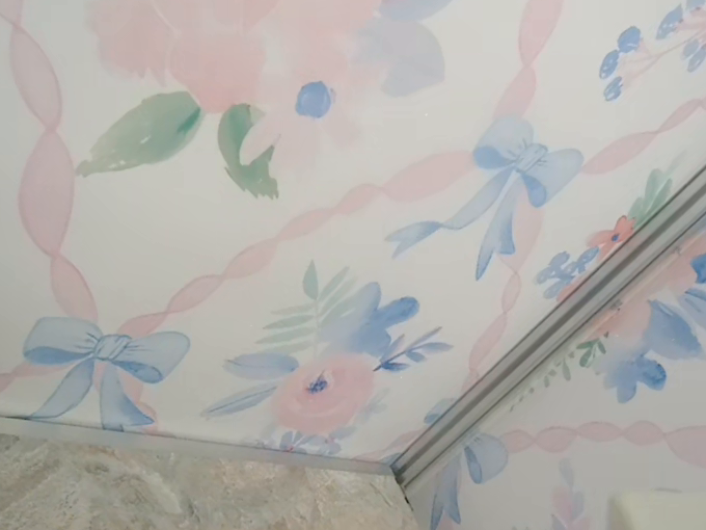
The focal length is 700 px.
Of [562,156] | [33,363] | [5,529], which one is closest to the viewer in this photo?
[5,529]

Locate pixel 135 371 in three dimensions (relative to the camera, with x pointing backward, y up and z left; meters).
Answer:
(-0.605, -0.092, 0.197)

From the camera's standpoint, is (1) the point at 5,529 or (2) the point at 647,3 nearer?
(1) the point at 5,529

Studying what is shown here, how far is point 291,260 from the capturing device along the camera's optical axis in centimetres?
61.2

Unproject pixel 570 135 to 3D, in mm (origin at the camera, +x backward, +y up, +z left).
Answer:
(-675, 105, -196)

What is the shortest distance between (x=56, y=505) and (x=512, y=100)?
48.1cm

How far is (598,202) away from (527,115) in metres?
0.179

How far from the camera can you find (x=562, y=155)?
68.7 cm

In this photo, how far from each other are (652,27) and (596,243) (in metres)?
0.245

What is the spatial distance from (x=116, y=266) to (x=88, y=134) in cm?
11.0

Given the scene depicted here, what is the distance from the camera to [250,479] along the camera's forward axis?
0.689 m

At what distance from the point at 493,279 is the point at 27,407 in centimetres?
48.6

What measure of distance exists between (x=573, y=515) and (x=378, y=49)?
1.860 feet

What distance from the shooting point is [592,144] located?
0.699 meters

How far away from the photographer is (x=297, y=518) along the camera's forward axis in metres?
0.698

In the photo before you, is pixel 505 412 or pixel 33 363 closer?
pixel 33 363

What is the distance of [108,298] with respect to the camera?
1.774 ft

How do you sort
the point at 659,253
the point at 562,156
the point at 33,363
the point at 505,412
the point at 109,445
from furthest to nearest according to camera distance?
the point at 505,412 > the point at 659,253 > the point at 562,156 > the point at 109,445 > the point at 33,363

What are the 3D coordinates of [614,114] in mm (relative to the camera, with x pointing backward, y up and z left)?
(-686, 123, -238)

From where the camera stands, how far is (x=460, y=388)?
0.900m

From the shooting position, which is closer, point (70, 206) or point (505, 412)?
point (70, 206)

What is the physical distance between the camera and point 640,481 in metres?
0.780

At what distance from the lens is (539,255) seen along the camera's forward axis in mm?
782
